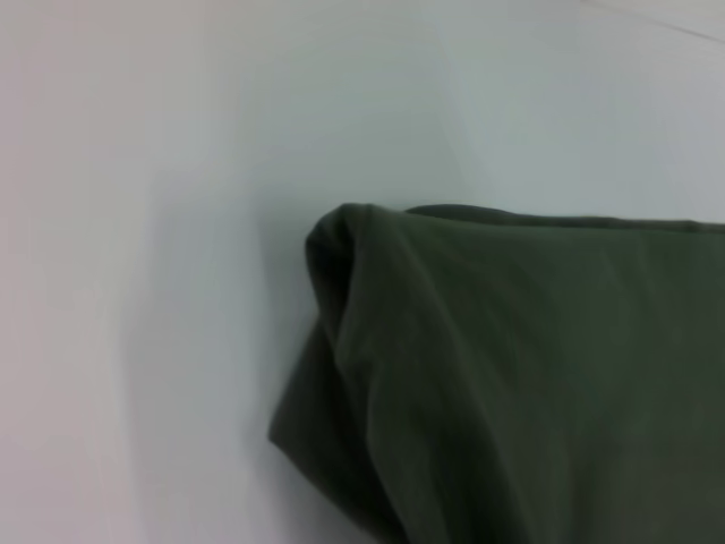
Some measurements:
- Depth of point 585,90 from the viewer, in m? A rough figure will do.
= 0.39
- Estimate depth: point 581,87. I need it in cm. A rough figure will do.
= 39
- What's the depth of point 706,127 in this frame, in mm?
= 439
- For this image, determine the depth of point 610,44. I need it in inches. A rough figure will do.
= 17
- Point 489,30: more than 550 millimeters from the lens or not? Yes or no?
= No.
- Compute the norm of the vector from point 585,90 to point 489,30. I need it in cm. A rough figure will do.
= 7
